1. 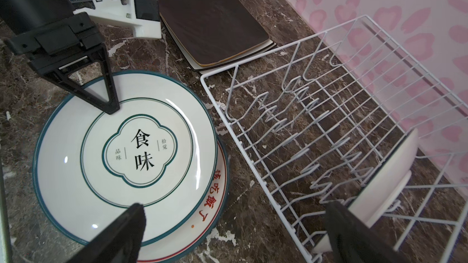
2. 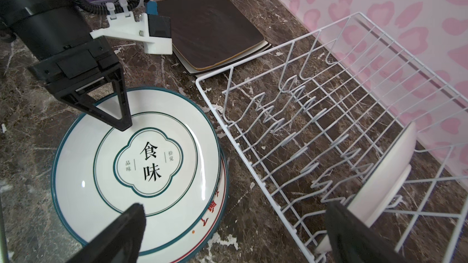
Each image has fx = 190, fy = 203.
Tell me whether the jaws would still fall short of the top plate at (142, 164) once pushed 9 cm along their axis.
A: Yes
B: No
A
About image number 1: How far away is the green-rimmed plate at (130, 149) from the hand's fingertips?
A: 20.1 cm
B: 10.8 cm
A
